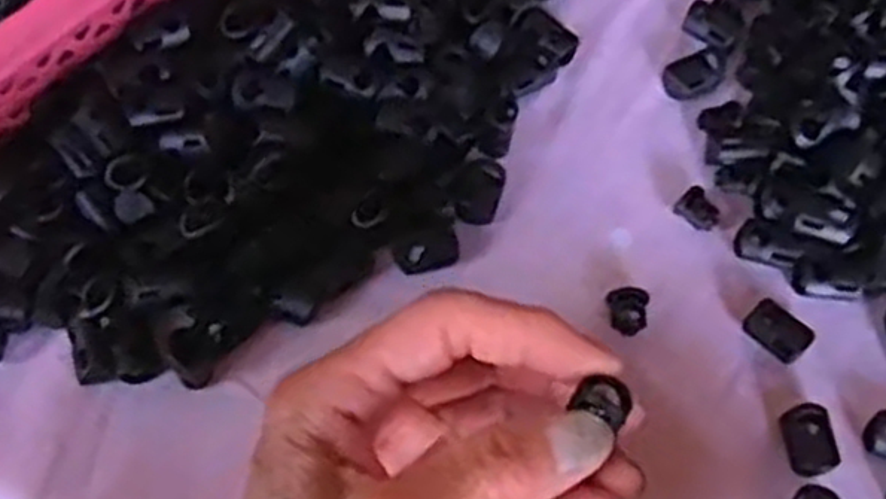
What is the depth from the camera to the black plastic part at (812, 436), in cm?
32.5
